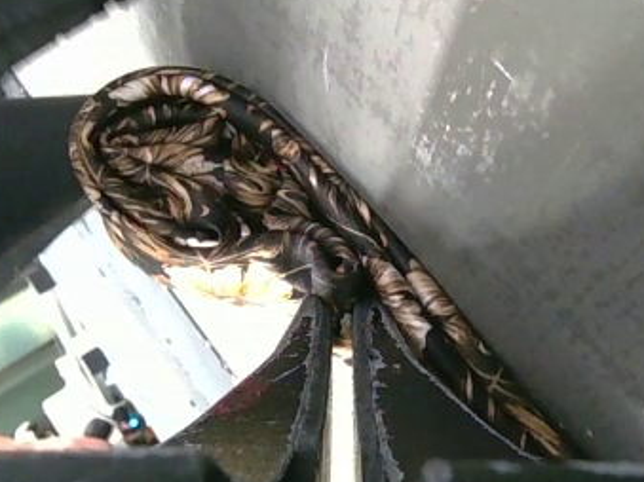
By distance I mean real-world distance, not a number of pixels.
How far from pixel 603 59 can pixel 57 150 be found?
14.3 centimetres

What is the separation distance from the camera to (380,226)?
0.430ft

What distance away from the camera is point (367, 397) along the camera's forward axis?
94 millimetres

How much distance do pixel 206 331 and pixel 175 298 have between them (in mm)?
25

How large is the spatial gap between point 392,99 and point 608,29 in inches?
1.68

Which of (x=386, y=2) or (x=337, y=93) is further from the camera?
(x=337, y=93)

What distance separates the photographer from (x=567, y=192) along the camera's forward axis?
88 mm

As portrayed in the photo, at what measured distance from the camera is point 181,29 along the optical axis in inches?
6.45

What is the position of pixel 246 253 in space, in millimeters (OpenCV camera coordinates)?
(-14, 2, 138)

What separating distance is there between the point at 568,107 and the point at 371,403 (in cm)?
4.2

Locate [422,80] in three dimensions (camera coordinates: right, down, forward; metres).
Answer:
(0.014, -0.022, 0.100)

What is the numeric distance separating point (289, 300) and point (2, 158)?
0.274ft

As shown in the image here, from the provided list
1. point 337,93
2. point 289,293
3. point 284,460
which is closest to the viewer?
point 284,460

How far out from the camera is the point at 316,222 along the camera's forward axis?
138 mm

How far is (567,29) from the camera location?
0.245 ft

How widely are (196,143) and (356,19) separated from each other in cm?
5.0

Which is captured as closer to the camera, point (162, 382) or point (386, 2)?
point (386, 2)

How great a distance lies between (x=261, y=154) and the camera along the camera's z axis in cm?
14.3

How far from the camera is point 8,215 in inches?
6.82

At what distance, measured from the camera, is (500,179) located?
9.8 cm

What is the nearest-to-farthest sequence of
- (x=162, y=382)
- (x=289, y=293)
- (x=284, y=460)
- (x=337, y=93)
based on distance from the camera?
(x=284, y=460)
(x=337, y=93)
(x=289, y=293)
(x=162, y=382)

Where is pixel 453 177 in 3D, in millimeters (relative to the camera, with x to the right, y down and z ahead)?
(19, -9, 107)

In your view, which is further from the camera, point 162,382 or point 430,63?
point 162,382
